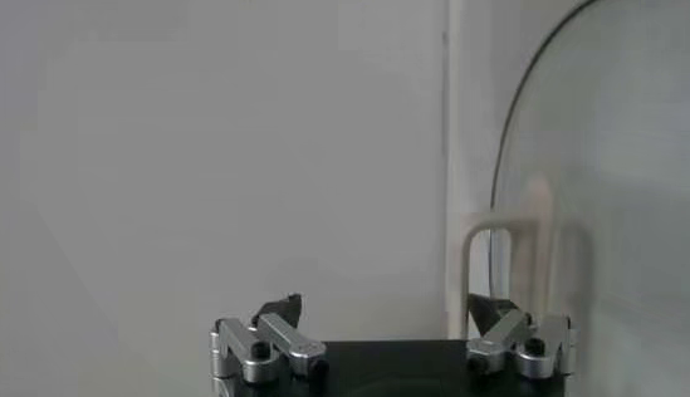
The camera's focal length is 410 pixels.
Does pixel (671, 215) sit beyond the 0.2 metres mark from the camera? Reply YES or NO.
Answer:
NO.
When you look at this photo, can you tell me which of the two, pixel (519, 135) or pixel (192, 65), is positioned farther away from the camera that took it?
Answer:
Pixel (192, 65).
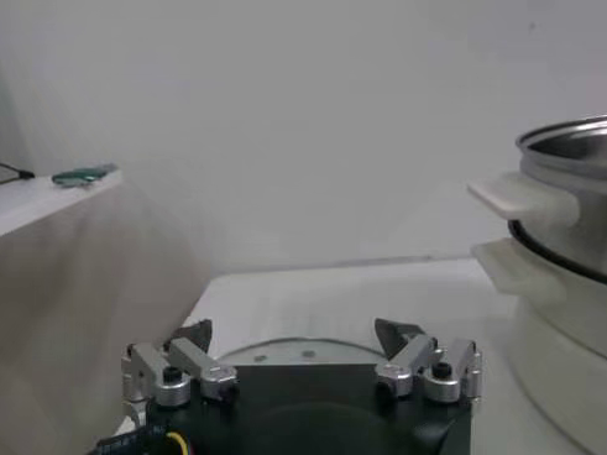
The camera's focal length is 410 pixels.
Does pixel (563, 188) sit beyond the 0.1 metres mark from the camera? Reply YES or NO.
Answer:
YES.
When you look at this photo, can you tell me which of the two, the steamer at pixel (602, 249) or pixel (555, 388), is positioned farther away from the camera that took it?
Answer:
Pixel (555, 388).
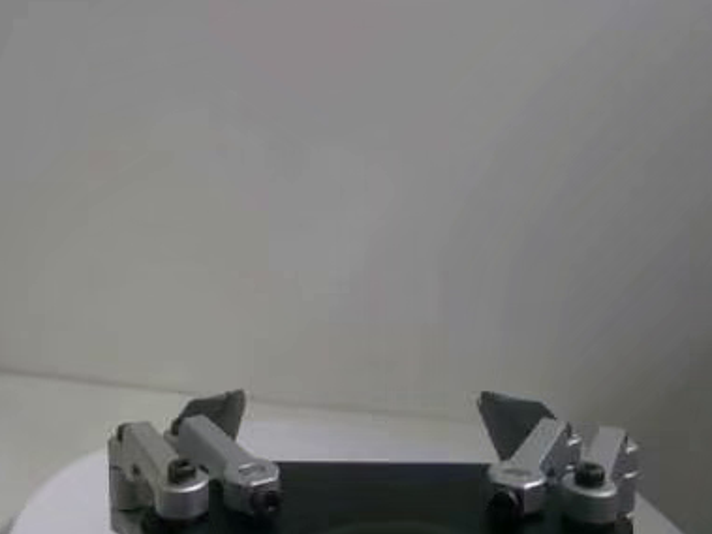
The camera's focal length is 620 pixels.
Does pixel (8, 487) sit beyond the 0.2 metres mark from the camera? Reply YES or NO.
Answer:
YES.
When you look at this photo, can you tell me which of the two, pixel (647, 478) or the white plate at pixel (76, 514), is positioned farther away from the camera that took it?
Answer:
Pixel (647, 478).
